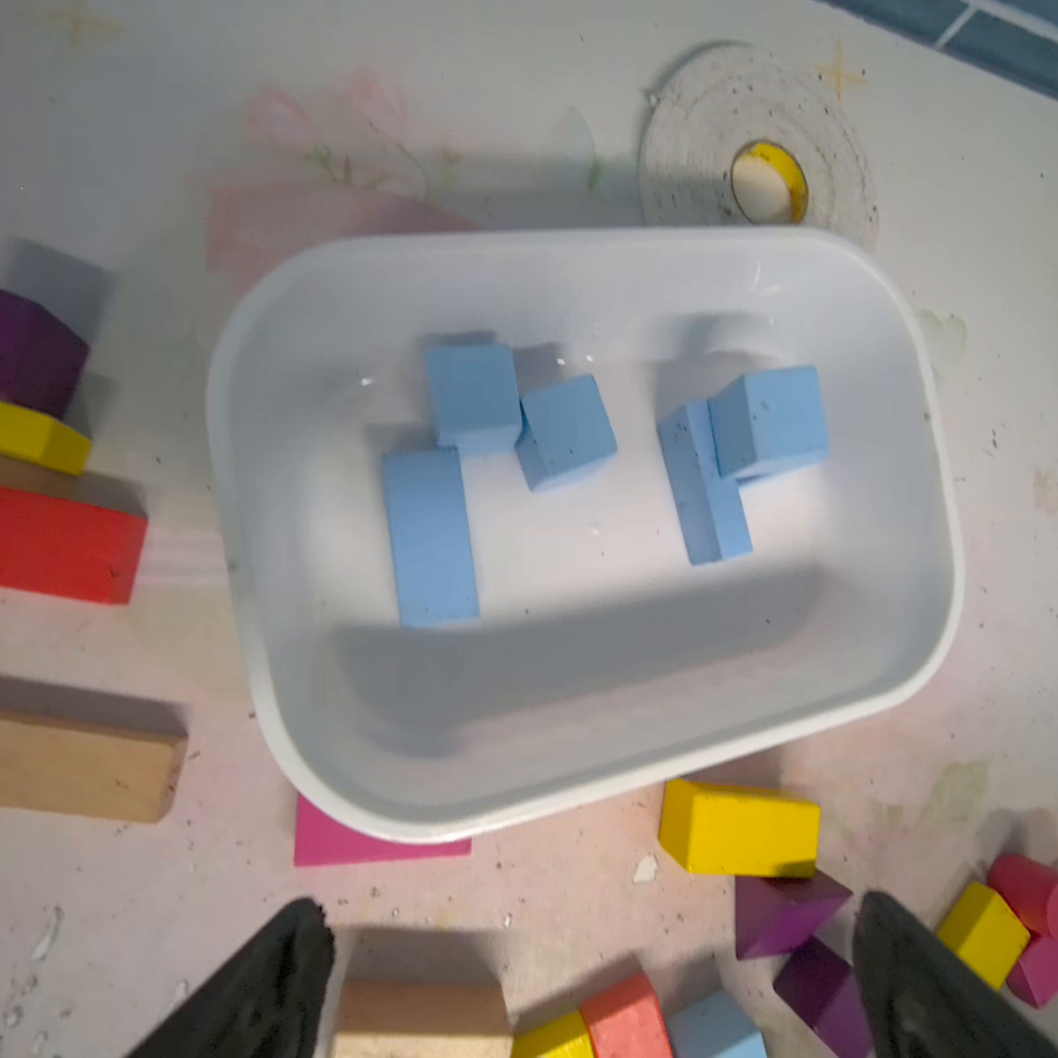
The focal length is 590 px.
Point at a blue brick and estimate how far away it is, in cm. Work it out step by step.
Pixel: (421, 475)
Opposite edges: (392, 543), (469, 533)
Size in the image = sqrt((469 - 392)^2 + (543 - 533)^2) = 78 px
Physical size: about 2.8 cm
Distance = focal length * physical size / size in the image = 590 * 2.8 / 78 = 21.2 cm
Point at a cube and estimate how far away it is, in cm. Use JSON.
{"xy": [568, 443], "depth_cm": 22.0}
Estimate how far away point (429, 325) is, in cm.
20.8
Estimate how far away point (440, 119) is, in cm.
24.1
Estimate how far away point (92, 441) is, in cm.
20.3
